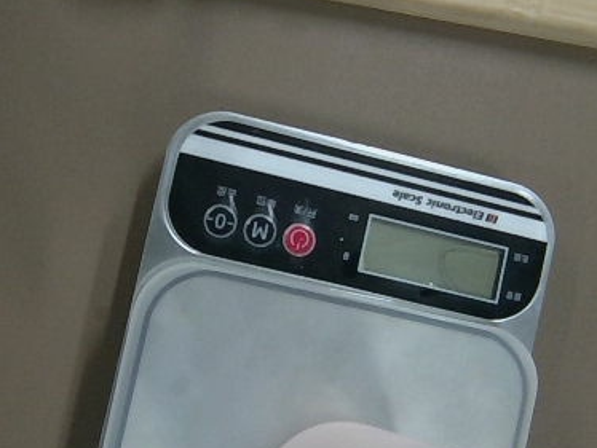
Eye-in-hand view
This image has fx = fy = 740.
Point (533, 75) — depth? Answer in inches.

~12.1 inches

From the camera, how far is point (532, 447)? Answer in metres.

~0.303 metres

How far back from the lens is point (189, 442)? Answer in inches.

~9.5 inches

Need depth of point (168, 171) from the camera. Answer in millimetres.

~259 millimetres

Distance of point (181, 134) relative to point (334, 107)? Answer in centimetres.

~6.5 centimetres

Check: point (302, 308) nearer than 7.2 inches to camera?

No

